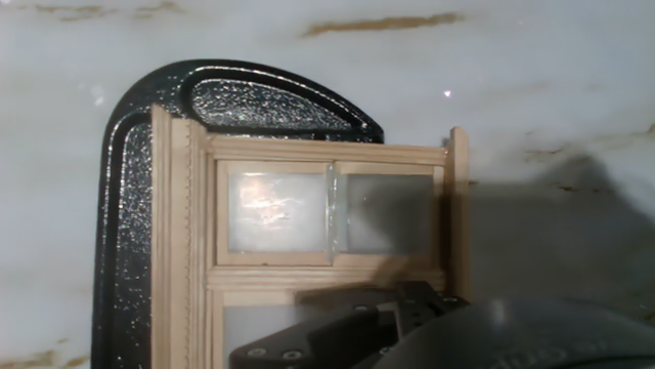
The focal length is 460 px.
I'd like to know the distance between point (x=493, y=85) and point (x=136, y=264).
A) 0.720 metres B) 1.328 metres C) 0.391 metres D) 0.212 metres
D

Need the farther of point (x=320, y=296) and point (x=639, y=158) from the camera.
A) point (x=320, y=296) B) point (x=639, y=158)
B

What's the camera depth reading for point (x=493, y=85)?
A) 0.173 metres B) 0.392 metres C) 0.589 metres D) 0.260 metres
D

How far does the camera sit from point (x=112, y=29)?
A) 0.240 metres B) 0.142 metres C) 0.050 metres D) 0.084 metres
A

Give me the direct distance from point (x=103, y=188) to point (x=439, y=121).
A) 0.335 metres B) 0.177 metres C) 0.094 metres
B

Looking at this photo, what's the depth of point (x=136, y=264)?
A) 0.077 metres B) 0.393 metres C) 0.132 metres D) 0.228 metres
D

